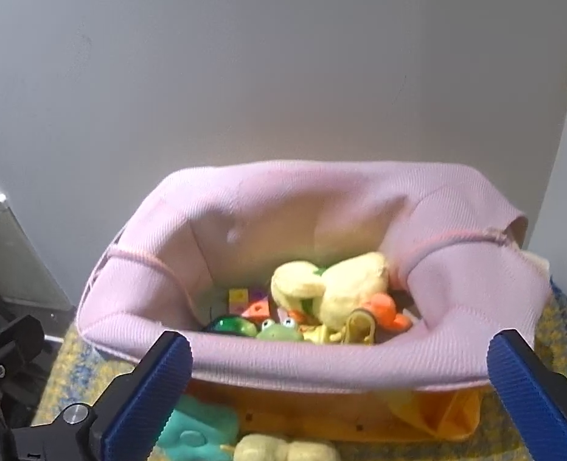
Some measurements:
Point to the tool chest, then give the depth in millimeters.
I don't see a tool chest.
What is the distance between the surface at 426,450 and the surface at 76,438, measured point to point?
About 283 mm.
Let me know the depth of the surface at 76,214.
The surface at 76,214 sits about 580 mm away.
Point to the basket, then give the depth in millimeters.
334,362, 186 mm
